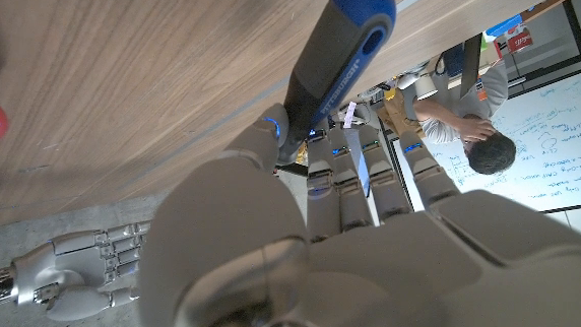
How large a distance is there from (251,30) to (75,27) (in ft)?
0.426

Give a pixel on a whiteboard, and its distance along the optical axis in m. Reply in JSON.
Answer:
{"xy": [561, 138], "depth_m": 1.361}

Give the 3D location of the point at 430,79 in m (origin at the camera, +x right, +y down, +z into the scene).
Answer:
(0.652, -0.357, 1.020)

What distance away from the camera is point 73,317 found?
1.083 feet

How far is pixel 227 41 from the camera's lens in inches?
9.04

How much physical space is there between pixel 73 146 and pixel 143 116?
12.0cm

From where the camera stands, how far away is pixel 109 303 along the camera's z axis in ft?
1.212

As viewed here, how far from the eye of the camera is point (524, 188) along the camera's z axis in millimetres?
1465

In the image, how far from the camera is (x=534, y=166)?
4.700 feet

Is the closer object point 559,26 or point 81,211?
point 81,211

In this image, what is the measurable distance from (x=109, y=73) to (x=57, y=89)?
0.048m

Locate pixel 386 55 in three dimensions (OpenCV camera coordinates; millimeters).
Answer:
(165, -170, 381)

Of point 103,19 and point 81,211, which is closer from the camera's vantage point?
point 103,19

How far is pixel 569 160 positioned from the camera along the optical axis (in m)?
1.346

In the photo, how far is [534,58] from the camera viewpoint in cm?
141.7

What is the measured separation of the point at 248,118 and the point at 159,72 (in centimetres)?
22.1

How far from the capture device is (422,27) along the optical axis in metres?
0.327
